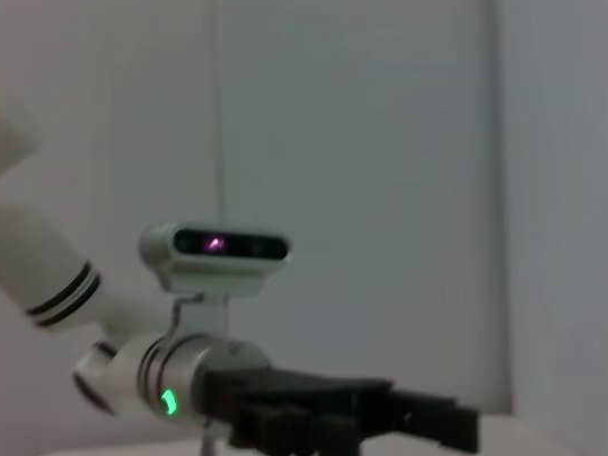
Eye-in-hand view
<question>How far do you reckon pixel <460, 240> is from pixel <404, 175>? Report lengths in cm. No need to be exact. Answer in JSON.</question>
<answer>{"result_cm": 12}</answer>
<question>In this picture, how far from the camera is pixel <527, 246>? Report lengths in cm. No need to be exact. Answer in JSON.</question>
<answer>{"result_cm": 86}</answer>
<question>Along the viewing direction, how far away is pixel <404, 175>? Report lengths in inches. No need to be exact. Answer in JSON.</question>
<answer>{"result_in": 35}</answer>
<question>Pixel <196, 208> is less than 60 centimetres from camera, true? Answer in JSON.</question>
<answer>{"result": false}</answer>
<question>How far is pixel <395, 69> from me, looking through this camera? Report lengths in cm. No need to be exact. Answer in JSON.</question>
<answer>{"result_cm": 87}</answer>
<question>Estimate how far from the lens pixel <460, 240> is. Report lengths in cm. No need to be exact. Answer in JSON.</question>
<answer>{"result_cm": 91}</answer>
